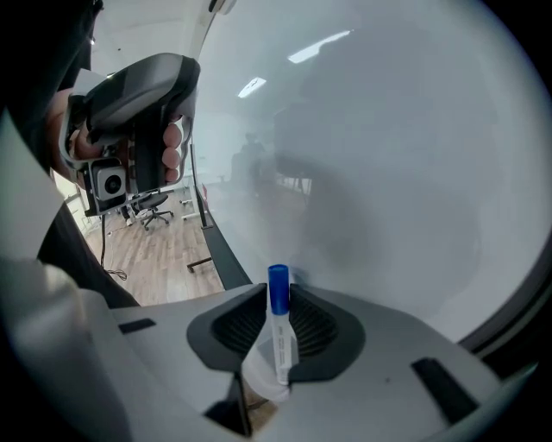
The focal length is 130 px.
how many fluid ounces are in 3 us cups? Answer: there are 24 us fluid ounces in 3 us cups.
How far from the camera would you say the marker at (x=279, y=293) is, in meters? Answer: 0.101
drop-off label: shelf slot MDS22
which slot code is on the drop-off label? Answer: slot MDS22
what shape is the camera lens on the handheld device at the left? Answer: round
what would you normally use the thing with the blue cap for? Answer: it's normally used for writing or drawing on a whiteboard.
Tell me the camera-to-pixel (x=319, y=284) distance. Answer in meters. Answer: 0.098
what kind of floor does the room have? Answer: light wood-look planks
